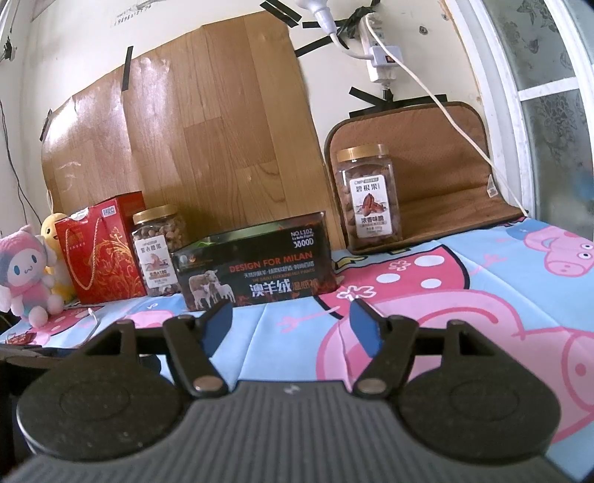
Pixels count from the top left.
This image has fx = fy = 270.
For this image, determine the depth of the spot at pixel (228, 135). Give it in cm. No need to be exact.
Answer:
51
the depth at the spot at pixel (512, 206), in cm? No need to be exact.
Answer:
43
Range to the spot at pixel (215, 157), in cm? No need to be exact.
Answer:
53
